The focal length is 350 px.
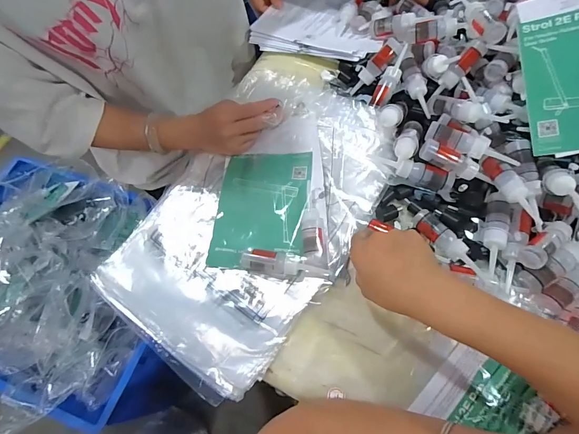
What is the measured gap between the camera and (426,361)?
0.392 metres

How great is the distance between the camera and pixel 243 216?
0.461 metres

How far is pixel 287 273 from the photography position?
0.421m

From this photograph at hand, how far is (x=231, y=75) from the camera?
707 millimetres

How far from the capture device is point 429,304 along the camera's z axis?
0.294 meters

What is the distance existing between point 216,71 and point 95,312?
1.915ft

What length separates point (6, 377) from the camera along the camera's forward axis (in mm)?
693

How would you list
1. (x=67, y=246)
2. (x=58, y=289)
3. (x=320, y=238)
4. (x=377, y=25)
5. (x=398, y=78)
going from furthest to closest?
(x=67, y=246)
(x=58, y=289)
(x=377, y=25)
(x=398, y=78)
(x=320, y=238)

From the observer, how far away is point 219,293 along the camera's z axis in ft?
1.428

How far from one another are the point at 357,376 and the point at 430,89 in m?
0.403

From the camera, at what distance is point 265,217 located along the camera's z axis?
0.457m

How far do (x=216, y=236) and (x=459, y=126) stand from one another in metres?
0.346

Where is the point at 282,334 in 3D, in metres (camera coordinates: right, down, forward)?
(-0.009, 0.141, 0.415)

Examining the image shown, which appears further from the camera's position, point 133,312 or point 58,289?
point 58,289

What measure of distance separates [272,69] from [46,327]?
26.92 inches

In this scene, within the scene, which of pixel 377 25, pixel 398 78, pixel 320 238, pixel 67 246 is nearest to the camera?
pixel 320 238

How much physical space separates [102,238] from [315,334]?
0.650m

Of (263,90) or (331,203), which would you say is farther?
(263,90)

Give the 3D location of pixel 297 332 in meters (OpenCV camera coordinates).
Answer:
(0.010, 0.139, 0.417)

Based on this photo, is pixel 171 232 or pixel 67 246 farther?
pixel 67 246

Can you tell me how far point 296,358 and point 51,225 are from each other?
713 millimetres

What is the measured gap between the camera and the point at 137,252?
465 mm

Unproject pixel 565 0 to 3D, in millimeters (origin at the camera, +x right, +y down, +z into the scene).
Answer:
(340, -266, 426)
